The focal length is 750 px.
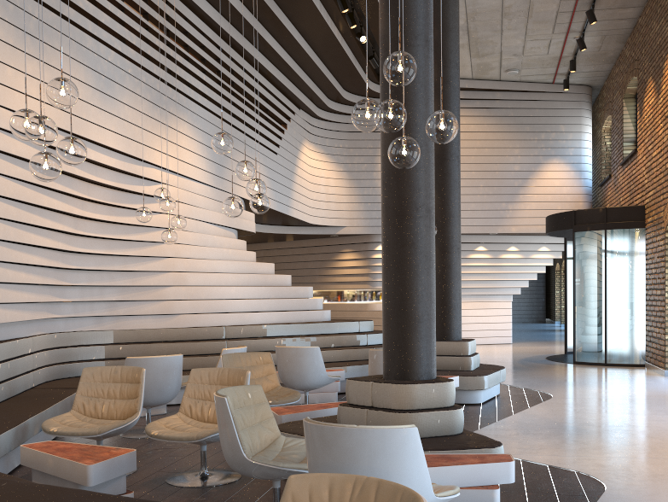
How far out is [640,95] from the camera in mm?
13404

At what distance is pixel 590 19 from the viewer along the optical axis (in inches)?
503

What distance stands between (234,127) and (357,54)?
3.87 metres

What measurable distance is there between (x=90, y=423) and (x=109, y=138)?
3.53m

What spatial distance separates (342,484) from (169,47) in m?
8.66

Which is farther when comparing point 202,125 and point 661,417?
point 202,125

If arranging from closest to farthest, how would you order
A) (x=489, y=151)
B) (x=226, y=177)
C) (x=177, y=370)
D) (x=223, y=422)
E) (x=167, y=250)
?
1. (x=223, y=422)
2. (x=177, y=370)
3. (x=167, y=250)
4. (x=226, y=177)
5. (x=489, y=151)

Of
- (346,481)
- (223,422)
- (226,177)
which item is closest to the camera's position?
(346,481)

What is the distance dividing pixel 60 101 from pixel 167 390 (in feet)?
11.4

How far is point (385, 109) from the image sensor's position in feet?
12.6

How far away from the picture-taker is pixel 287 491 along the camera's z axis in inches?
86.8

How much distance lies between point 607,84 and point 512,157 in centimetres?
261

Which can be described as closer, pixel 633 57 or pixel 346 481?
pixel 346 481

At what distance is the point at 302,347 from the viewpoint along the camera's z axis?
7.93m

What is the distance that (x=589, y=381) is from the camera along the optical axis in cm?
1073

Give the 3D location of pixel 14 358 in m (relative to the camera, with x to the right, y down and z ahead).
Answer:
(-3.07, 1.03, 7.28)

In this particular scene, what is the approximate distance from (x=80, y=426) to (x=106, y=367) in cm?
56

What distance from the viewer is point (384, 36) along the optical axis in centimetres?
528

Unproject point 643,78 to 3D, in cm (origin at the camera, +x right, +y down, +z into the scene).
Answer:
(533, -296, 1305)

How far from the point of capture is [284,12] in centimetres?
1229

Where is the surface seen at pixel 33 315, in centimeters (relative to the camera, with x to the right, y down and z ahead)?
(-304, 66, 773)

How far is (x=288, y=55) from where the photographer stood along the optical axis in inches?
542

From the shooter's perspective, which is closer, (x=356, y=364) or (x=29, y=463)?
(x=29, y=463)
